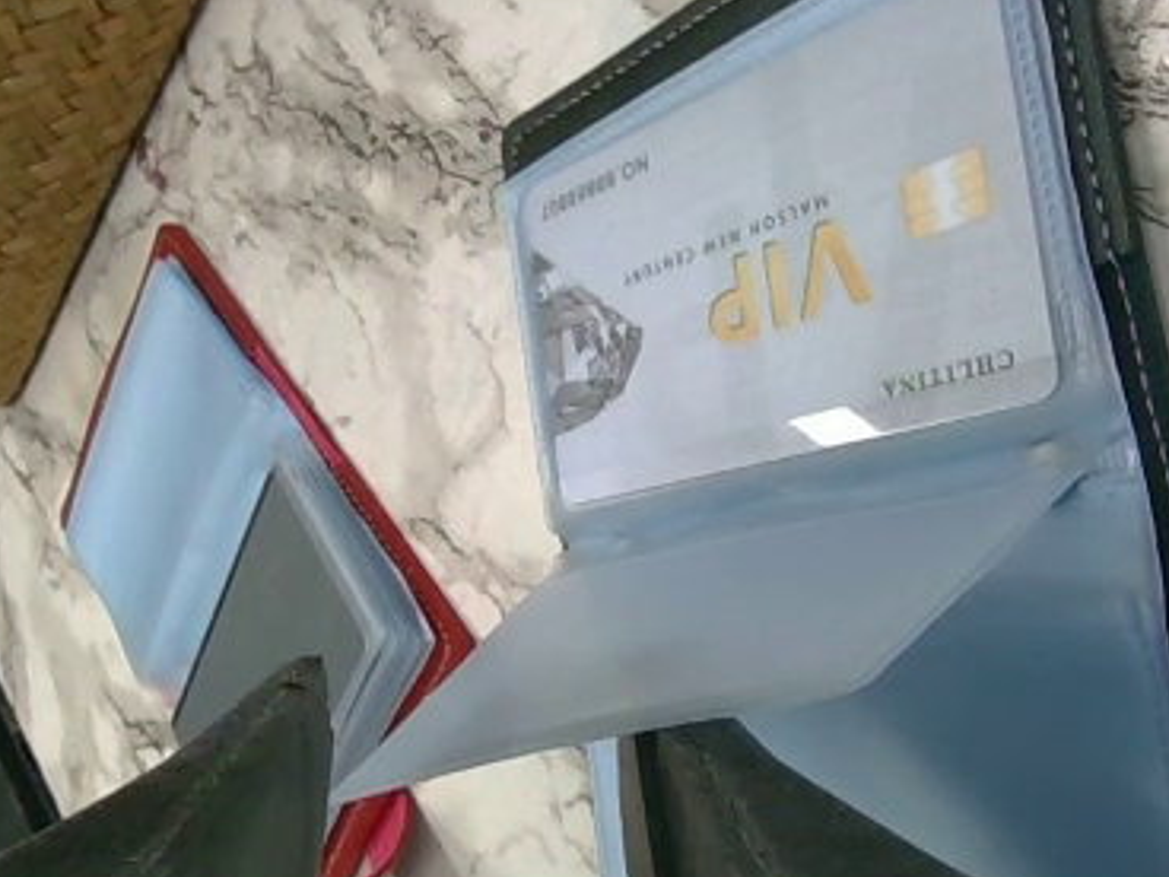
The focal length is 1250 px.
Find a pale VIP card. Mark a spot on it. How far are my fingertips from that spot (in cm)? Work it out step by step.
Where the fingertips would meet: at (479, 690), depth ≈ 14.9 cm
Pale VIP card: at (783, 271), depth ≈ 17.0 cm
Ahead = object depth − fingertip depth = 17.0 − 14.9 = 2.1 cm
Right of the fingertips ≈ 4.1 cm
Down from the fingertips ≈ -5.4 cm
Straight-line distance = √(ahead² + right² + down²) = √(2.1² + 4.1² + (-5.4)²) = 7.1 cm
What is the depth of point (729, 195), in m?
0.176
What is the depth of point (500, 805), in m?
0.238
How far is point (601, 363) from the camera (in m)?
0.198
